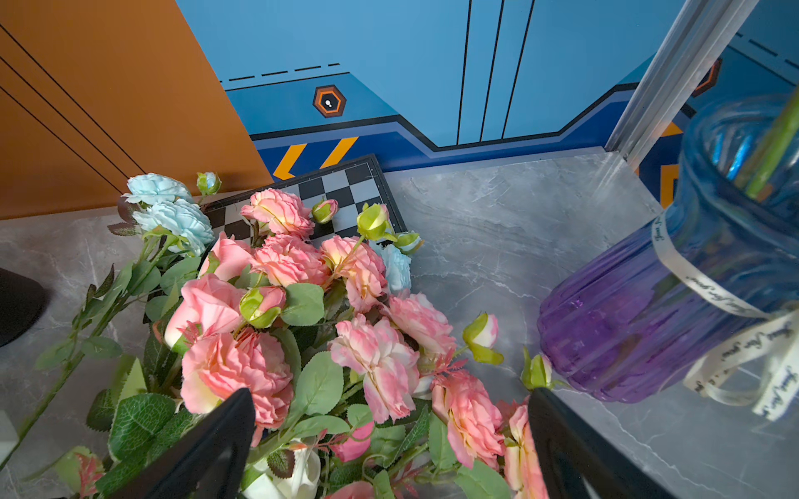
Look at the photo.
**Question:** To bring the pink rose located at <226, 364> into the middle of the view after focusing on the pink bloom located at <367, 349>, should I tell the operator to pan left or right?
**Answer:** Left.

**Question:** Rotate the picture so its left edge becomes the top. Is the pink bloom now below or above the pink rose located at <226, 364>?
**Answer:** Below.

